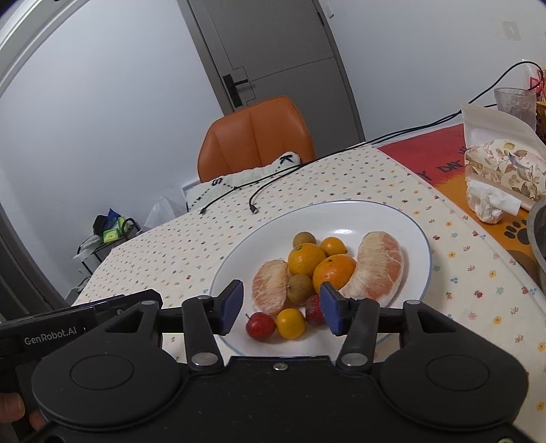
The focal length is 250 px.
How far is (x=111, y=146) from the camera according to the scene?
1540 mm

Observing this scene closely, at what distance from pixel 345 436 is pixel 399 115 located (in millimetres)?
1397

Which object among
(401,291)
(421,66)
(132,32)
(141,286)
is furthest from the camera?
(132,32)

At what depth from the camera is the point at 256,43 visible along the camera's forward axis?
1.365 meters

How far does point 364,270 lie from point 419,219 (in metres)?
0.132

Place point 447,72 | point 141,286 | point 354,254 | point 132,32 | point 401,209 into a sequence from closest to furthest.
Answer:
point 354,254 → point 401,209 → point 141,286 → point 447,72 → point 132,32

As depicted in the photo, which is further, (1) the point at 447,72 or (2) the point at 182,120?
(2) the point at 182,120

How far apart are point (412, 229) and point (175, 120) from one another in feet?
5.720

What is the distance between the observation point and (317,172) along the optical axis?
50.6 cm

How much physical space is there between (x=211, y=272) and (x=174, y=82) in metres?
1.624

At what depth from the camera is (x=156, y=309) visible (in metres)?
0.082

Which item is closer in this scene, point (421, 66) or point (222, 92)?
point (421, 66)

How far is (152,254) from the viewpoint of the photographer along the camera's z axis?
46.5 centimetres

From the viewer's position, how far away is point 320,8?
126.0cm

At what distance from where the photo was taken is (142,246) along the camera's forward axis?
1.701 feet

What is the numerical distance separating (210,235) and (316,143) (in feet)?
4.896

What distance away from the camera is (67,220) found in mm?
1730

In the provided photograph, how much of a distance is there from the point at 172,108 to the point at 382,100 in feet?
4.428

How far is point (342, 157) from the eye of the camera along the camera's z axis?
0.521 m

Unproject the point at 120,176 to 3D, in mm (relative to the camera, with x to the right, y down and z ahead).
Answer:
(-1236, -379, 1660)

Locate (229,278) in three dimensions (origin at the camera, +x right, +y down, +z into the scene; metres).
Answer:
(-0.055, 0.056, 0.262)

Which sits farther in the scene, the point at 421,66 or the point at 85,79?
the point at 85,79

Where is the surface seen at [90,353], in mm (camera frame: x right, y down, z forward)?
(-50, 34, 47)
